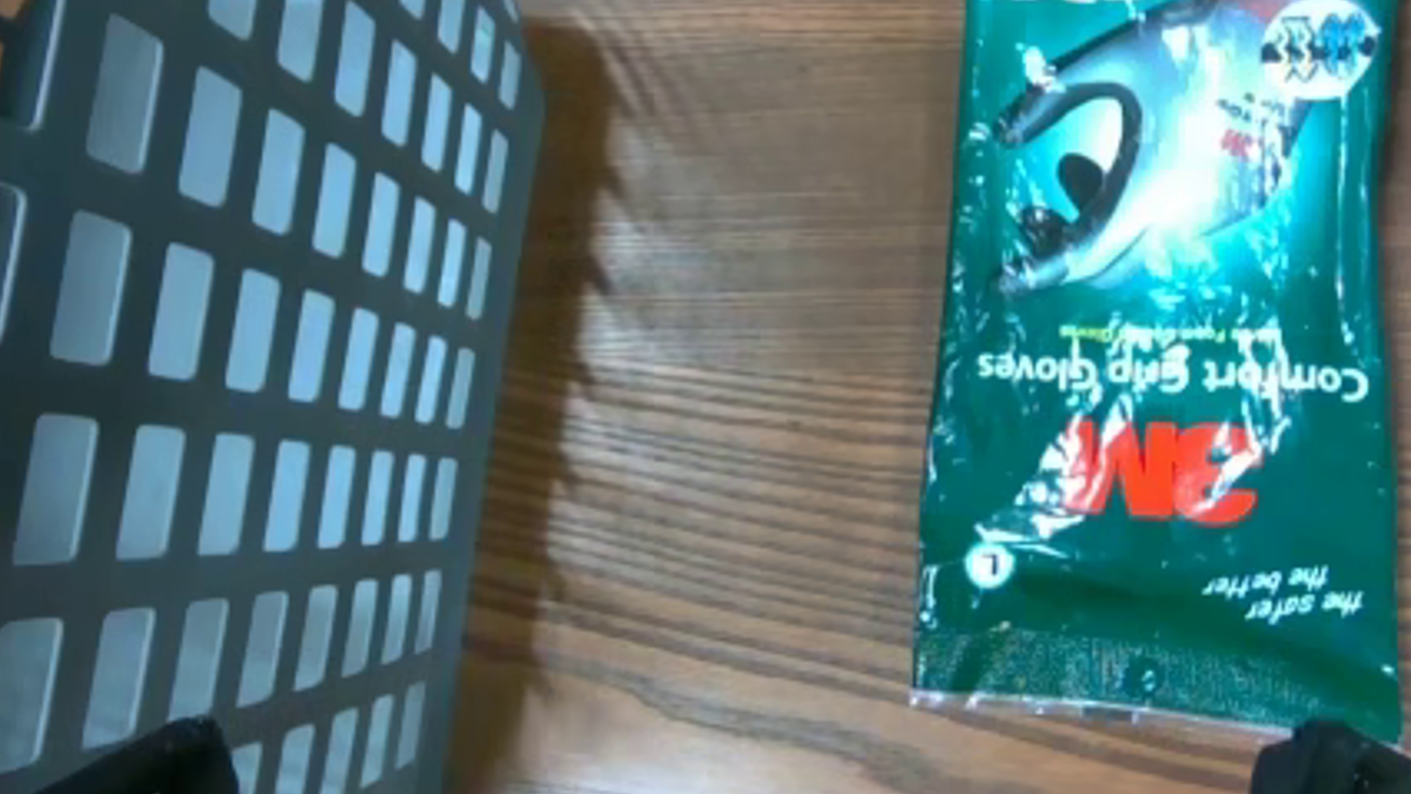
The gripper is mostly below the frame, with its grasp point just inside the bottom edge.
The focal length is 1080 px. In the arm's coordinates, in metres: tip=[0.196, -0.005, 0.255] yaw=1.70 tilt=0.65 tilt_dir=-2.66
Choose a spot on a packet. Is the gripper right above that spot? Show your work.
Packet: pixel (1163, 456)
Going straight down, the gripper lands at: (959, 621)
Error right in the picture ≈ 0.063 m
Error up in the picture ≈ 0.051 m
Picture right, in the arm's axes = (cos(yaw), sin(yaw)) = (cos(1.70), sin(1.70)) = (-0.129, 0.992)
Picture up, in the arm's axes = (-sin(yaw), cos(yaw)) = (-0.992, -0.129)
Move = error right × picture right + error up × picture up = 0.063 × (-0.129, 0.992) + 0.051 × (-0.992, -0.129) = (-0.059, 0.056) m
Goal = tip + move = (0.196, -0.005) + (-0.059, 0.056) = (0.137, 0.051) m
Distance to move = √((-0.059)² + 0.056²) = 0.081 m
Lined up (within 0.02 m)? 0.081 ≥ 0.02, so no
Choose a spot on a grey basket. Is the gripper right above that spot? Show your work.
Grey basket: pixel (131, 144)
Going straight down, the gripper lands at: (959, 621)
Error right in the picture ≈ -0.134 m
Error up in the picture ≈ 0.093 m
Picture right, in the arm's axes = (cos(yaw), sin(yaw)) = (cos(1.70), sin(1.70)) = (-0.129, 0.992)
Picture up, in the arm's axes = (-sin(yaw), cos(yaw)) = (-0.992, -0.129)
Move = error right × picture right + error up × picture up = -0.134 × (-0.129, 0.992) + 0.093 × (-0.992, -0.129) = (-0.075, -0.145) m
Goal = tip + move = (0.196, -0.005) + (-0.075, -0.145) = (0.121, -0.150) m
Distance to move = √((-0.075)² + (-0.145)²) = 0.163 m
Lined up (within 0.02 m)? 0.163 ≥ 0.02, so no
